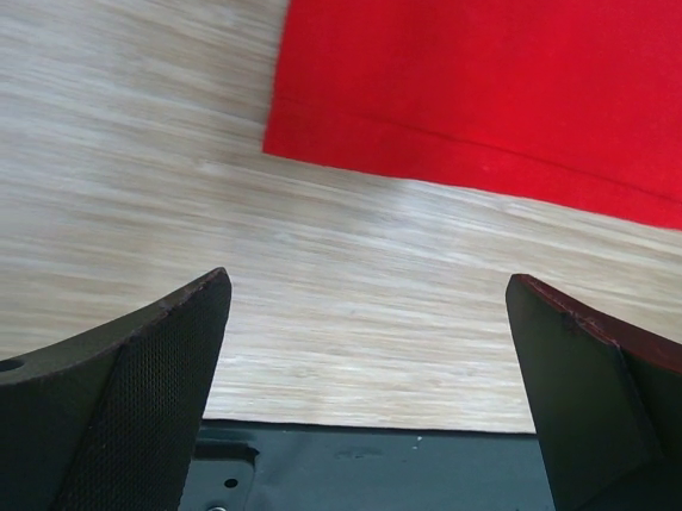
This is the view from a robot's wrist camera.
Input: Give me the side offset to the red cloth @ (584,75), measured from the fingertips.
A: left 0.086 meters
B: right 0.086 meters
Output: B
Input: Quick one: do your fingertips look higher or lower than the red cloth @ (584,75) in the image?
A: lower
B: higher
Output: A
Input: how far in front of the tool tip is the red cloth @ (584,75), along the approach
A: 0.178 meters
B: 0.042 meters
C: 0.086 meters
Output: C
